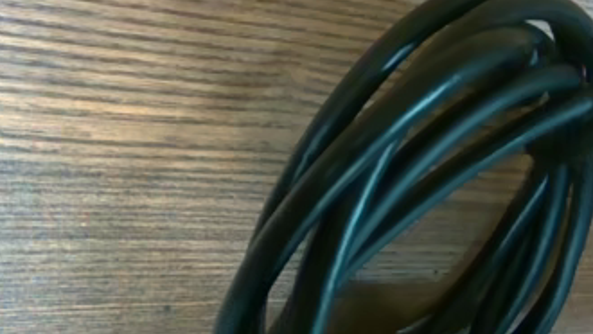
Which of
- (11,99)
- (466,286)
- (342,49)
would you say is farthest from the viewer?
(466,286)

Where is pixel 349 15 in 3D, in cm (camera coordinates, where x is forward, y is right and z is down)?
(14.4, 1.3, -3.7)

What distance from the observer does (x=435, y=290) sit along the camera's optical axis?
17.3 centimetres

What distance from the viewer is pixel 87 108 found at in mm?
127

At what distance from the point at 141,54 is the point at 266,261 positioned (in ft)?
0.203

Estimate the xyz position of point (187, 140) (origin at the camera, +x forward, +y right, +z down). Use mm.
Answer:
(136, -25, -6)

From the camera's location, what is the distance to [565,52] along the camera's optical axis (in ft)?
0.367

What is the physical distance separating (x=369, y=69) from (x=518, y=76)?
2.5cm

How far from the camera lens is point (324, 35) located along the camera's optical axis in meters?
0.143

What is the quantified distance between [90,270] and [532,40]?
105 mm

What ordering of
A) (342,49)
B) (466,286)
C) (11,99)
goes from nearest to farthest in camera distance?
1. (11,99)
2. (342,49)
3. (466,286)

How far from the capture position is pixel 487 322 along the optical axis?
154mm

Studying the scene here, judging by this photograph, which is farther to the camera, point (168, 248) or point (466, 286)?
point (466, 286)

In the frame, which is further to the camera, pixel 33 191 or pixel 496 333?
pixel 496 333

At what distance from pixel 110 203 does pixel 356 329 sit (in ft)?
0.257

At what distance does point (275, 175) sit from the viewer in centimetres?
14.6

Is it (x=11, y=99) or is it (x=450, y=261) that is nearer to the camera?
(x=11, y=99)

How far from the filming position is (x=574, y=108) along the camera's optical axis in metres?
0.107

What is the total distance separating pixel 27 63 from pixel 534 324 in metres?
0.141

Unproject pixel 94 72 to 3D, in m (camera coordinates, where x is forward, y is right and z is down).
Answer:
(0.126, -0.043, -0.020)

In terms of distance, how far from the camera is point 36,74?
122 millimetres

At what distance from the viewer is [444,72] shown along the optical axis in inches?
3.57
